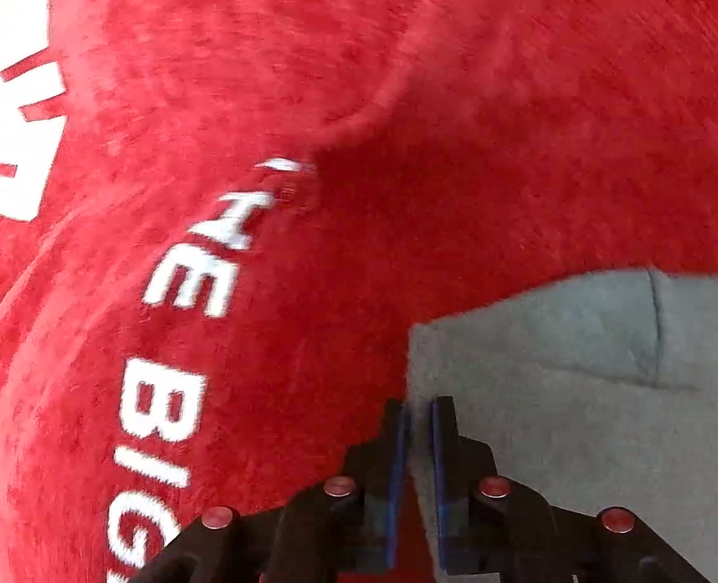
**Question:** So how far away from us is the small grey garment at (642, 447) in this picture? Tell me briefly.
**Answer:** It's roughly 10.5 cm from the lens.

**Question:** What is the distance between the camera and the spot at (596, 37)? Tell me briefly.
**Answer:** Roughly 7.9 cm.

**Question:** Depth reading at the red cloth at (482, 63)? Tell me briefly.
**Answer:** Around 9.8 cm.

**Question:** Which is at less depth: the spot at (366, 283) or the spot at (530, 383)? Tell me briefly.
**Answer:** The spot at (530, 383) is closer to the camera.

**Question:** camera distance: the spot at (271, 189) less than the spot at (240, 36)?
**Answer:** no

**Question:** Range to the spot at (151, 37)? Tell me briefly.
**Answer:** That's 11.8 cm.

**Question:** Tell me the distance from the viewpoint to the spot at (98, 431). Tell me briefly.
**Answer:** It's 11.7 cm away.

